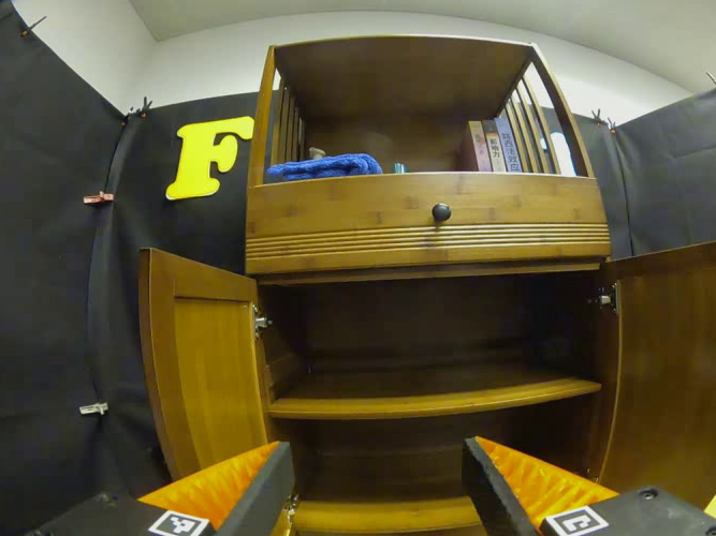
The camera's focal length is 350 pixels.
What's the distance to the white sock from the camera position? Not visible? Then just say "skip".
skip
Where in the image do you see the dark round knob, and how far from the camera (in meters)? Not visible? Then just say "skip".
[442, 212], 0.46 meters
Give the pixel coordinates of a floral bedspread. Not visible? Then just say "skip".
skip
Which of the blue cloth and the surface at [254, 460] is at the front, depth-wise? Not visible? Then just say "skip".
The surface at [254, 460]
